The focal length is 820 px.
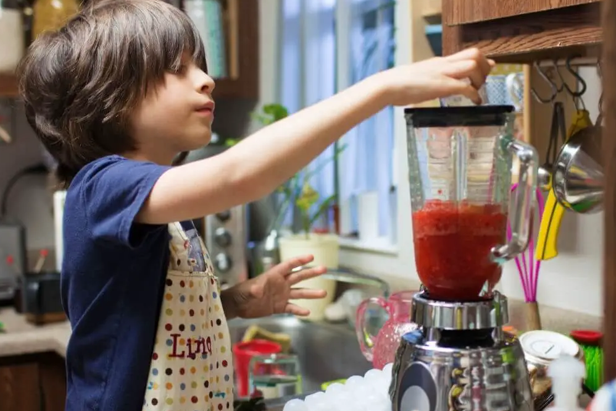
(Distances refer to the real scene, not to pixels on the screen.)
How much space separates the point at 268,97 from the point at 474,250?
1859 millimetres

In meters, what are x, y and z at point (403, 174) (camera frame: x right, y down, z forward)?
(0.23, -0.08, 2.01)

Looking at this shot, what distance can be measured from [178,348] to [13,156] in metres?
1.90

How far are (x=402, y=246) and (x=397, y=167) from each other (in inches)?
8.0

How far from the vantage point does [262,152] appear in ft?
2.82

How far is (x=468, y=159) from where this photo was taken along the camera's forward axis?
930mm

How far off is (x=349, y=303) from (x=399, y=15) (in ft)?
2.38

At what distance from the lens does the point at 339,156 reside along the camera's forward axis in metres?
2.37

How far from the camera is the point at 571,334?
4.11 feet

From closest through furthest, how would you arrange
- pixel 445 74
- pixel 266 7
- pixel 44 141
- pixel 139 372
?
1. pixel 445 74
2. pixel 139 372
3. pixel 44 141
4. pixel 266 7

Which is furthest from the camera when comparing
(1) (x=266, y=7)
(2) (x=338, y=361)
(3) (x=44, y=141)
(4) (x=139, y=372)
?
(1) (x=266, y=7)

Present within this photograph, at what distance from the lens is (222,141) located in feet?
8.82

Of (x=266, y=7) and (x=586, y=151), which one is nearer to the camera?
(x=586, y=151)

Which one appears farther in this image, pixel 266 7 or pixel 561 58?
pixel 266 7

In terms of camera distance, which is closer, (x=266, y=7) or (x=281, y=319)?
(x=281, y=319)

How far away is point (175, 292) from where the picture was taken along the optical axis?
1.06 metres

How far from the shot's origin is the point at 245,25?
266cm

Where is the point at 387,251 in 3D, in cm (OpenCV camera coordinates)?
(20, 12, 210)

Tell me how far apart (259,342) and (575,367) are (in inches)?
50.0

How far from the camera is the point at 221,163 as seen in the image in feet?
2.84

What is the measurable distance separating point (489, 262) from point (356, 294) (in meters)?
1.19

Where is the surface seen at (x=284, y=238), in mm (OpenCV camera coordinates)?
(-66, 92, 2268)

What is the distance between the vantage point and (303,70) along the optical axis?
8.26 feet
